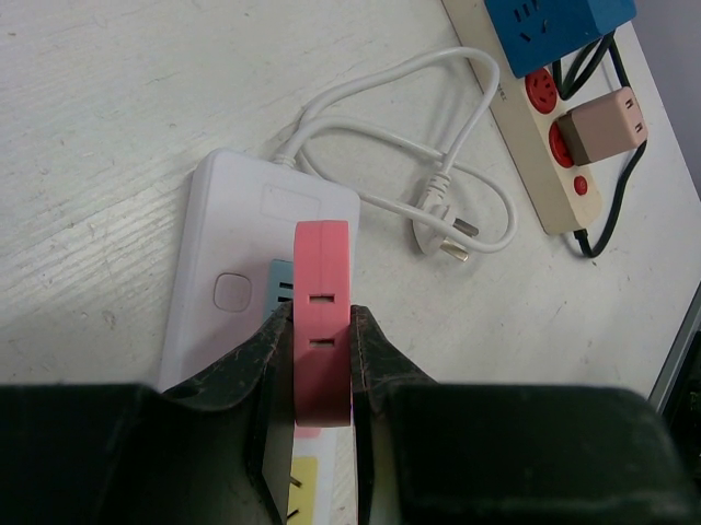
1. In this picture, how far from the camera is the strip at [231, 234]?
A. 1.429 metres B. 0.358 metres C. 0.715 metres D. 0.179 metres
D. 0.179 metres
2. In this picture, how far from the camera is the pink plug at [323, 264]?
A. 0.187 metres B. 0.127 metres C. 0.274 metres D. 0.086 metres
B. 0.127 metres
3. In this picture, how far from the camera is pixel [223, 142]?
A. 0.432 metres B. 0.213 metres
B. 0.213 metres
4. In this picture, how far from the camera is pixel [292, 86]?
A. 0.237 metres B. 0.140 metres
A. 0.237 metres
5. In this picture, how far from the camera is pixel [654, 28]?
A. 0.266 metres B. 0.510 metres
B. 0.510 metres
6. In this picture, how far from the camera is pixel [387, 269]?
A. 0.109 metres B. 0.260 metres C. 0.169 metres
B. 0.260 metres
